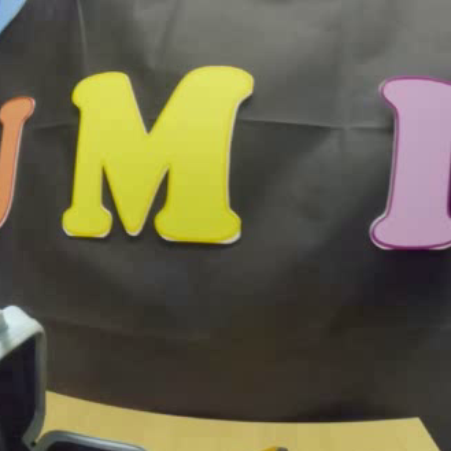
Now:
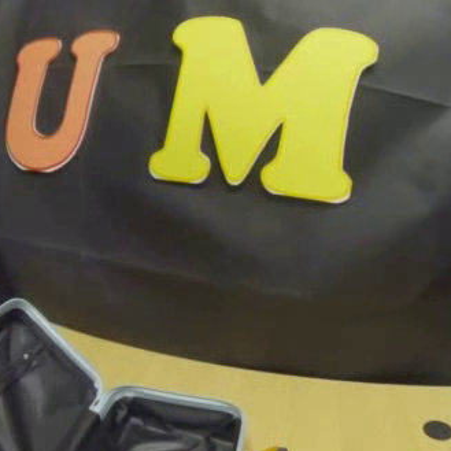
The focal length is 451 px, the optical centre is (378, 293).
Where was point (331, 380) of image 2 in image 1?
[261, 421]
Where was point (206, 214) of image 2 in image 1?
[114, 266]
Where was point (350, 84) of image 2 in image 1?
[228, 120]
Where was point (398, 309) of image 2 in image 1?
[315, 343]
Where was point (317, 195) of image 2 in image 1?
[208, 237]
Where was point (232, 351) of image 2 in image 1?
[160, 399]
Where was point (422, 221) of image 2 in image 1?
[318, 251]
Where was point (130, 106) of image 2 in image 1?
[45, 167]
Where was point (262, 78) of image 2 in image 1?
[148, 127]
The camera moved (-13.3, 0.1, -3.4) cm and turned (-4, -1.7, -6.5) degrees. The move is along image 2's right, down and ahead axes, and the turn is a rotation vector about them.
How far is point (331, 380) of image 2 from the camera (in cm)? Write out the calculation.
Same point in image 1: (261, 421)
Lens distortion: too large to triangulate
Depth ≈ 86.9 cm
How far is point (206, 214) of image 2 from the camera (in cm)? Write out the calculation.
Same point in image 1: (114, 266)
Lens distortion: too large to triangulate
Depth ≈ 72.2 cm
